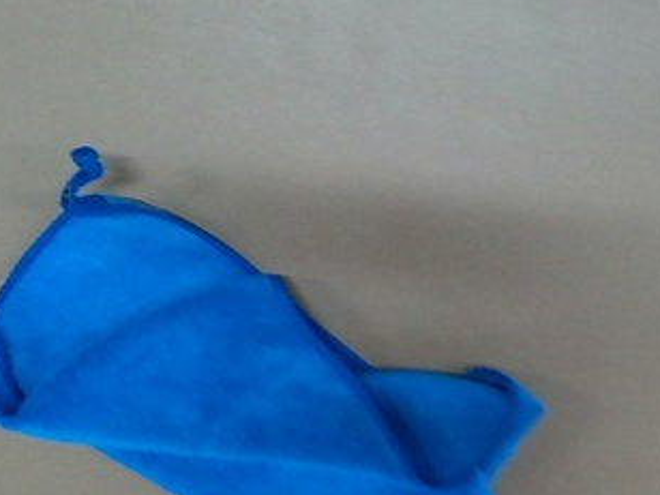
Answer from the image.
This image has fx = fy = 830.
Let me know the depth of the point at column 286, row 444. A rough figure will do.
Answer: ~40 centimeters.
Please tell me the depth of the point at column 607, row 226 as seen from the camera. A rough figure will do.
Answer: ~38 centimeters.
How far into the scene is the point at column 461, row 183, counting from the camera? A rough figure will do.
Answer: ~39 centimeters.
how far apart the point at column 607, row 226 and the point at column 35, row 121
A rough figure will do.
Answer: ~27 centimeters.
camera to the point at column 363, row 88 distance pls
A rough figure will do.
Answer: ~38 centimeters.
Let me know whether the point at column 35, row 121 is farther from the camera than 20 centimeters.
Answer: Yes.
